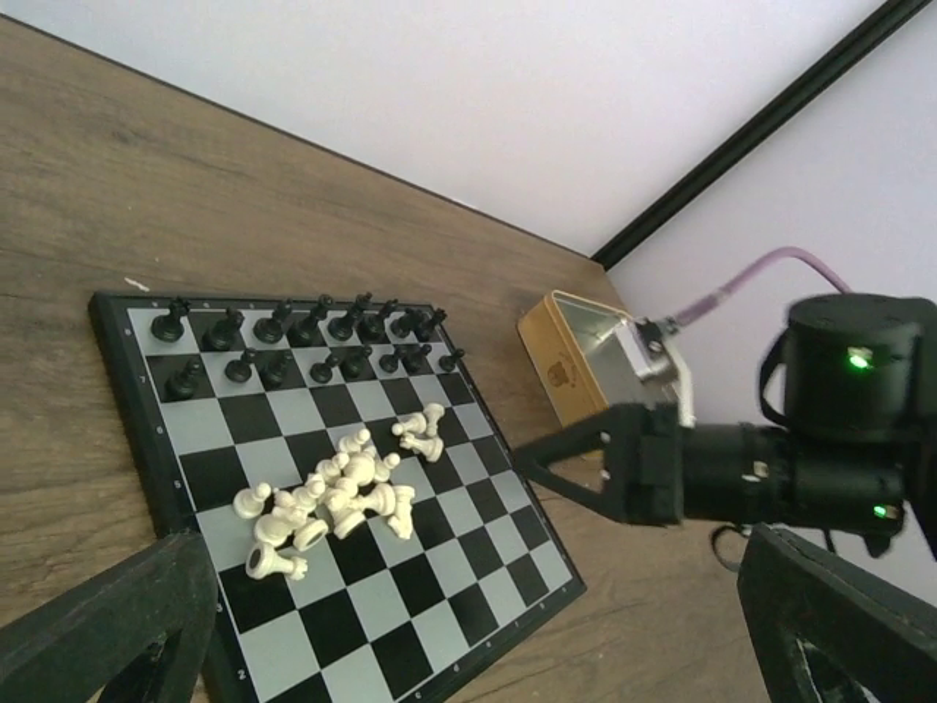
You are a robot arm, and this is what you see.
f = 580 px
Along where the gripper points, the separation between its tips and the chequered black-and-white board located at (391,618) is 16.1 cm.
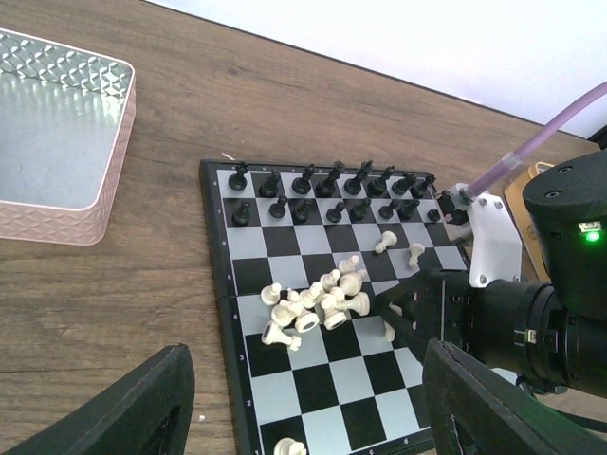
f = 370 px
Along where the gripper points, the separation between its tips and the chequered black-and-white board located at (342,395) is 13.4 cm.
